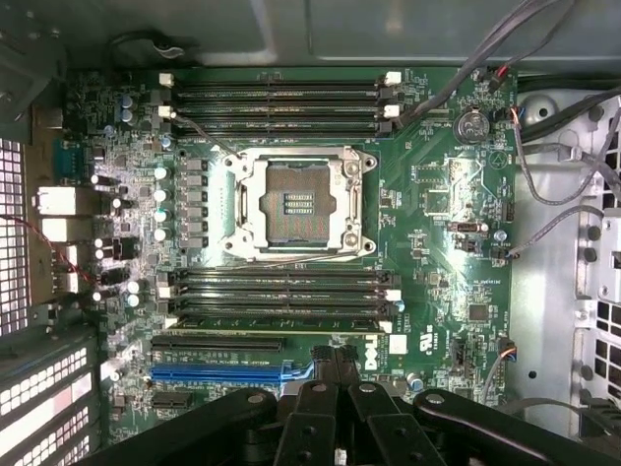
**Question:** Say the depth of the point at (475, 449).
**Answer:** About 0.088 m

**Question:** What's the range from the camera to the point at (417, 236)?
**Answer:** About 0.261 m

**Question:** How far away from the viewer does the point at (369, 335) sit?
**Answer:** About 0.264 m

